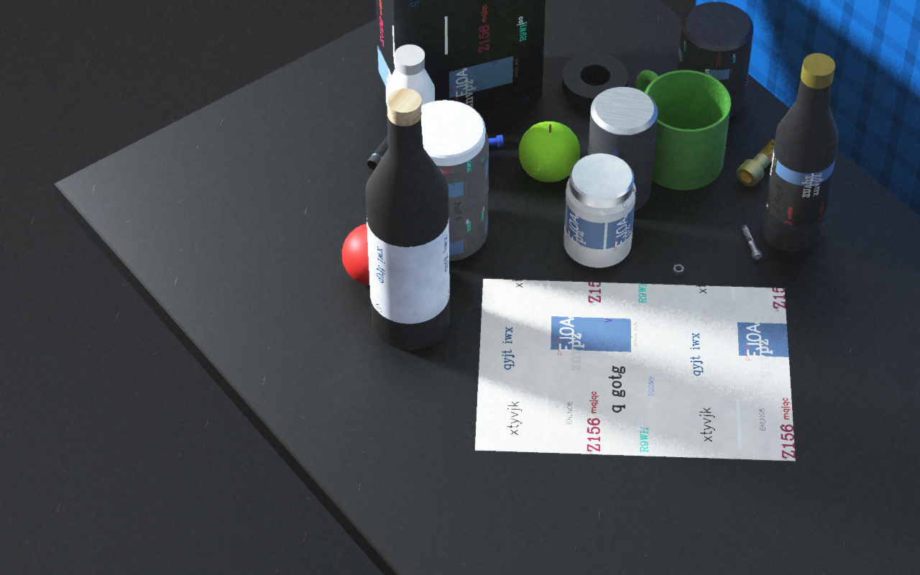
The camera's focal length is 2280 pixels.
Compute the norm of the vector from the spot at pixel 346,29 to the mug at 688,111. ~4.8 feet
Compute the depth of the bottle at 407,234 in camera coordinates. ~6.8 feet
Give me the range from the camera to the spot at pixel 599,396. ~7.1 feet
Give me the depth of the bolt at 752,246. ~7.5 feet
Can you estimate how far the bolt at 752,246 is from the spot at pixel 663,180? ~0.4 feet
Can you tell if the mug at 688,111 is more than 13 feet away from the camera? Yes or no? no
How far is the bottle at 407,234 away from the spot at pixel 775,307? ~1.3 feet
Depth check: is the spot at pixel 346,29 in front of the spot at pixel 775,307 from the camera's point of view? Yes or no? no
